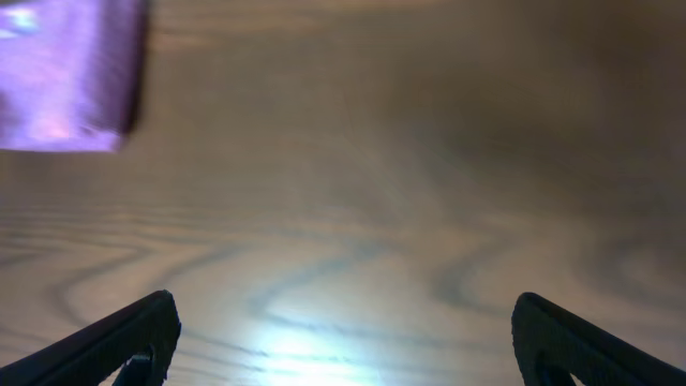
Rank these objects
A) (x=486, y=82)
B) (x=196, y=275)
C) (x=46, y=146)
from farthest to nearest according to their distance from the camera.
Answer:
(x=46, y=146)
(x=196, y=275)
(x=486, y=82)

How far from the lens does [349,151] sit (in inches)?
10.33

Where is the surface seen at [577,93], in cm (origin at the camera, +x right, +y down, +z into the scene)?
(16.0, -6.6, 23.2)

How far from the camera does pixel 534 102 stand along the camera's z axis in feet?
0.78

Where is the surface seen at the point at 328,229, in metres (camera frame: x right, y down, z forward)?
(-0.008, 0.029, 0.258)

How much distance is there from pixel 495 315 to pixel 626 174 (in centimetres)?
12.3

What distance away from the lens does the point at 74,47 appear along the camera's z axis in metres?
0.28

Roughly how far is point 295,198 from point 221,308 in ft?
0.34

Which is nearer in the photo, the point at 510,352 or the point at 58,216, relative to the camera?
the point at 510,352

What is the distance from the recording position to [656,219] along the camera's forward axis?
213 mm

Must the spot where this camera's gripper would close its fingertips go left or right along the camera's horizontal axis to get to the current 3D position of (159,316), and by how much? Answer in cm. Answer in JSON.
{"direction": "left", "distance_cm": 4.5}

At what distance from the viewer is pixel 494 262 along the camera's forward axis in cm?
23.0

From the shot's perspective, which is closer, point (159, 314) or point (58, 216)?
point (159, 314)

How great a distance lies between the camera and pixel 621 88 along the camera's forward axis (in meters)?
0.23

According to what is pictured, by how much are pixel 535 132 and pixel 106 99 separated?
0.33 metres

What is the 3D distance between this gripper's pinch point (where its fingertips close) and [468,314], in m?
0.17

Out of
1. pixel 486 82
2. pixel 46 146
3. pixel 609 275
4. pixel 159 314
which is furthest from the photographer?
pixel 46 146

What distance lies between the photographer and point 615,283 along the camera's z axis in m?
0.21

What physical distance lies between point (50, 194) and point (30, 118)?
71 mm

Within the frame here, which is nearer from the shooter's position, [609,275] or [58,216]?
[609,275]

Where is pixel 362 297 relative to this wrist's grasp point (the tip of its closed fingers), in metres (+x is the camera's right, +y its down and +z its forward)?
(0.016, 0.040, 0.152)

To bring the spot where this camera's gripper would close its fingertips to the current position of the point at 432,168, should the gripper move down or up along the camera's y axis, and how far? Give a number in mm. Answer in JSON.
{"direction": "up", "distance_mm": 51}

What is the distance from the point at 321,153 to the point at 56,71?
23.7 centimetres

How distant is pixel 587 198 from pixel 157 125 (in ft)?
1.11

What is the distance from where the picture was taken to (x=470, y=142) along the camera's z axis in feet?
0.80

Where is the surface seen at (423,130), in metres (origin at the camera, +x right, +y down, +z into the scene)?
(0.061, -0.044, 0.252)

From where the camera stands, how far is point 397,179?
0.826 feet
